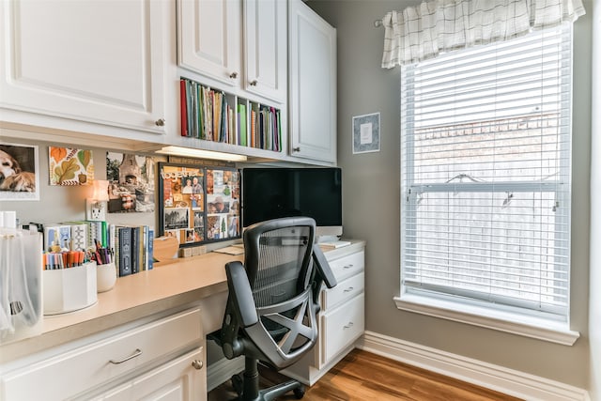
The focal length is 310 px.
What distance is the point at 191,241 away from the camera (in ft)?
6.02

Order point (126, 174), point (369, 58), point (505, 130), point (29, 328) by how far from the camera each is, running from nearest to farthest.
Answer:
point (29, 328) → point (126, 174) → point (505, 130) → point (369, 58)

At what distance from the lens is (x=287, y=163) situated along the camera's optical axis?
235 centimetres

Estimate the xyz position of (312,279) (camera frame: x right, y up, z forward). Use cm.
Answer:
(6, -40, 156)

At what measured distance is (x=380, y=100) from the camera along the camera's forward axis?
7.44 ft

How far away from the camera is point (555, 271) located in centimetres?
171

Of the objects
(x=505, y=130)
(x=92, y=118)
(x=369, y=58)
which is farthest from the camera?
(x=369, y=58)

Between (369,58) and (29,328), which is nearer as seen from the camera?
(29,328)

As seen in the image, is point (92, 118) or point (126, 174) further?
point (126, 174)

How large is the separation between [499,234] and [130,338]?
78.4 inches

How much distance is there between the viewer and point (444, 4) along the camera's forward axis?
192 centimetres

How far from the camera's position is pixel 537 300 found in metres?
1.79

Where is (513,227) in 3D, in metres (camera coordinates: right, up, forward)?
(1.27, -0.16, 1.84)

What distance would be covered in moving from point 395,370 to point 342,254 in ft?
2.82

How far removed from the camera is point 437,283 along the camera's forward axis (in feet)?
6.96

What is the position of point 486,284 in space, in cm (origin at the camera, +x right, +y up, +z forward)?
(117, -53, 194)

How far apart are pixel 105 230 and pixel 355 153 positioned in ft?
5.65

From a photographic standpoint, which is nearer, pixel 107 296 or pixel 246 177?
pixel 107 296

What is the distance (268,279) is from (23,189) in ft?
3.34

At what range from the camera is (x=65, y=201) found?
133 cm

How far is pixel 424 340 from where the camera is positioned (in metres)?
2.12

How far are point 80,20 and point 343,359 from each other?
7.67ft

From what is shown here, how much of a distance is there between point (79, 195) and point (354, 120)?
6.03 feet
